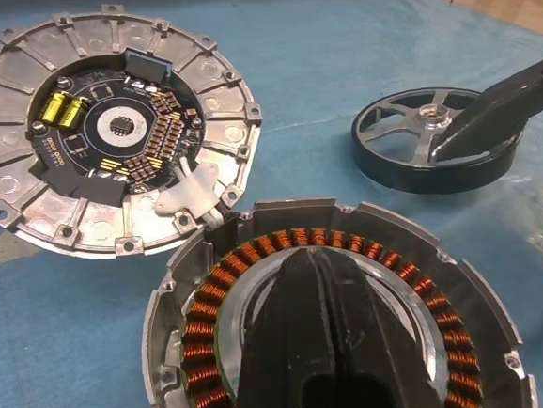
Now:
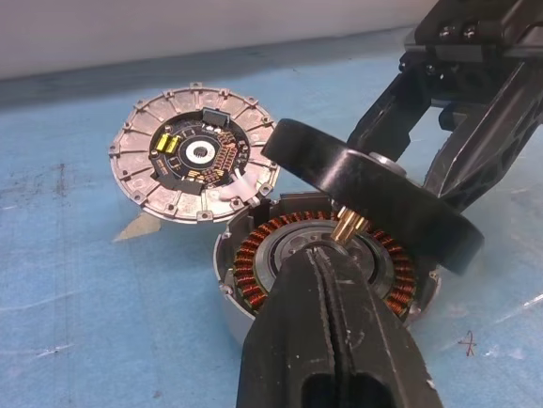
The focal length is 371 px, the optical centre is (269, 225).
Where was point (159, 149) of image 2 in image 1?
[47, 119]
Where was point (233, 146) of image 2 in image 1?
[177, 117]
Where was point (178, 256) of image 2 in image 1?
[90, 296]
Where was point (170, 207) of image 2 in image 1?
[66, 231]
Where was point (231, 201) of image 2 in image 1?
[175, 217]
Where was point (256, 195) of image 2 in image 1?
[217, 205]
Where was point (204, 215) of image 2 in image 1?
[128, 245]
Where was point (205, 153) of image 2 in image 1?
[130, 129]
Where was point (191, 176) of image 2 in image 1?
[105, 169]
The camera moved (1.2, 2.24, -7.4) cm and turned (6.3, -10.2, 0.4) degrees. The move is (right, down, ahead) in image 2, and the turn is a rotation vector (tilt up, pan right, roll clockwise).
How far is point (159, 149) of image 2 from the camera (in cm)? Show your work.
In image 1: (47, 119)
Lens distortion: small
Without the rotation = (47, 119) rotated by (-6.3, 10.2, -0.4) degrees = (132, 170)
Parallax in x = 132 - 159 = -27 px
Pixels from centre = 132 - 269 = -137 px
Depth = (focal length * move right - pixels from centre * move ahead) / parallax = (371 * 1.2 - (-137) * (-7.4)) / (-27) = (445.2 - 1013.8) / (-27) = -568.6 / (-27) = 21.1 cm
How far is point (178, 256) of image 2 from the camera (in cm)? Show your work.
In image 1: (90, 296)
Lens distortion: small
Without the rotation = (90, 296) rotated by (-6.3, 10.2, -0.4) degrees = (163, 334)
Parallax in y = 334 - 256 = 78 px
Pixels from centre = 334 - 225 = 109 px
Depth = (focal length * move down - pixels from centre * move ahead) / parallax = (371 * 2.24 - 109 * (-7.4)) / 78 = (831.04 - (-806.6)) / 78 = 1637.64 / 78 = 21.0 cm
